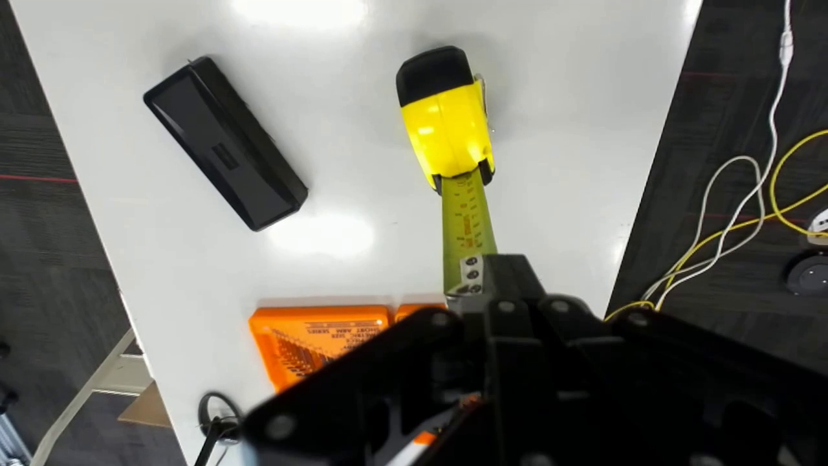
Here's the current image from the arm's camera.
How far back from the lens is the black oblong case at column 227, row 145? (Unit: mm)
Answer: The black oblong case at column 227, row 145 sits about 330mm away.
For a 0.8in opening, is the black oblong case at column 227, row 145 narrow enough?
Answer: no
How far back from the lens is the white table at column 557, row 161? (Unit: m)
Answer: Approximately 0.353m.
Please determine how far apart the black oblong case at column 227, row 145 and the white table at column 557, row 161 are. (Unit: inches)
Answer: approx 9.3in
